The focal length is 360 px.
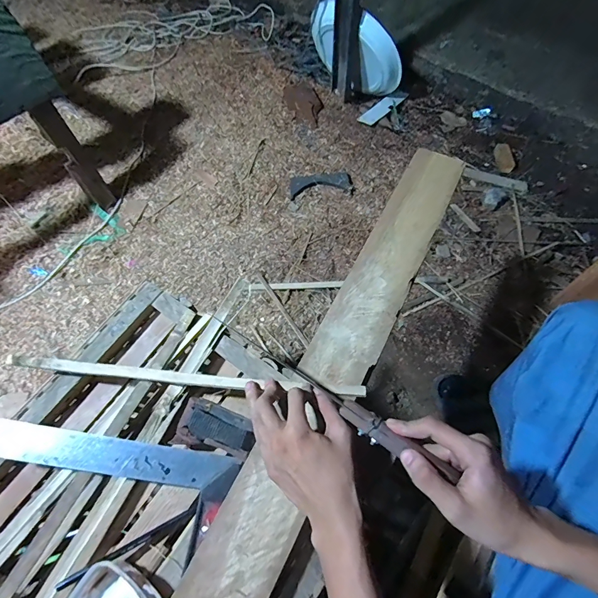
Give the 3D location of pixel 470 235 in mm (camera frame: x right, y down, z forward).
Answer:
(510, -187, 1058)

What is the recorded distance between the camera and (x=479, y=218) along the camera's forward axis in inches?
43.91

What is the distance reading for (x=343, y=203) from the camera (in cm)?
110.3

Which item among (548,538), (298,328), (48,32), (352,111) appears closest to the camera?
(548,538)

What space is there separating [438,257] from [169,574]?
0.92 metres

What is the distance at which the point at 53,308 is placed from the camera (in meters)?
0.99

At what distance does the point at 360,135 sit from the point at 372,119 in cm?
9.5

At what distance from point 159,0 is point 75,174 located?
1740mm

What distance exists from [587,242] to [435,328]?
22.38 inches

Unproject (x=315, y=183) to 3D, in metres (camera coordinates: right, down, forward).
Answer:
(0.054, -0.374, 1.155)

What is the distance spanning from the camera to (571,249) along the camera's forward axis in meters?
1.03

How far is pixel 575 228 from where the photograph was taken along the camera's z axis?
42.48 inches

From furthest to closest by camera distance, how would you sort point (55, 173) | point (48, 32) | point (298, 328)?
1. point (48, 32)
2. point (55, 173)
3. point (298, 328)

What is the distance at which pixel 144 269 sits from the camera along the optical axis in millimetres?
1042

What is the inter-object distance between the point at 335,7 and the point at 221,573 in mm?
1476

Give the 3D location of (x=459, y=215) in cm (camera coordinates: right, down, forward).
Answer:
(49.4, -25.6, 109.7)

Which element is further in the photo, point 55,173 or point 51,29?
point 51,29

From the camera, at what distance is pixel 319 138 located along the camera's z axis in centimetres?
126.6

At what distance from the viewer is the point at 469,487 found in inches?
12.02

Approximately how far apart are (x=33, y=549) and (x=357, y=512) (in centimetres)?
36.4

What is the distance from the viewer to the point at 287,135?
1281 millimetres

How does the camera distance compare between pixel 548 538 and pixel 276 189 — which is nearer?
pixel 548 538

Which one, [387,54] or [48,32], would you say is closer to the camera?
[387,54]
